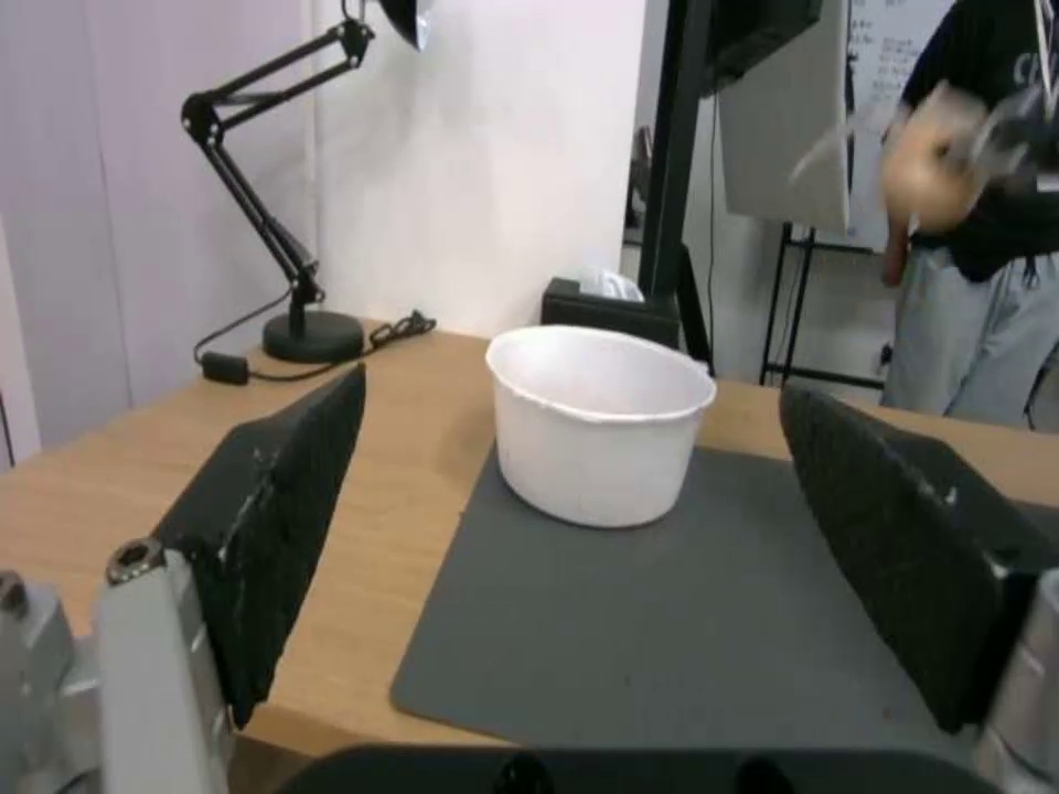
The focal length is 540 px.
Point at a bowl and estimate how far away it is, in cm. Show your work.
Location: (601, 426)
Endpoints: (495, 403), (692, 452)
Size in pixels = √((692 - 495)² + (452 - 403)²) = 203 px
Actual size ≈ 18.2 cm
Distance from the camera = focal length × actual size / size in pixels = 540 × 18.2 / 203 = 48.4 cm
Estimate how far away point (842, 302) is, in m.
2.758
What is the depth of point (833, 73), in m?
1.532
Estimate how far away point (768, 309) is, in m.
2.872
